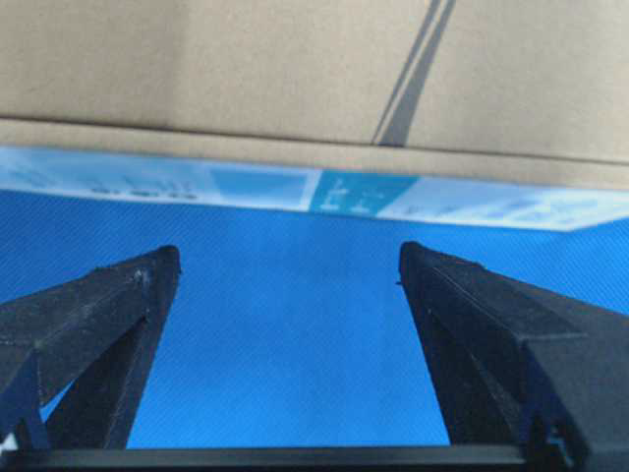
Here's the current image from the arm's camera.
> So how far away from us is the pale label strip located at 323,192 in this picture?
18.9cm
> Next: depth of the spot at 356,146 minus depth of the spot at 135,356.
2.8cm
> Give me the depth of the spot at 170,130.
15.9cm
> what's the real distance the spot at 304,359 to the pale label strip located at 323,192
7.1cm
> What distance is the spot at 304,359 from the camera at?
22.8cm
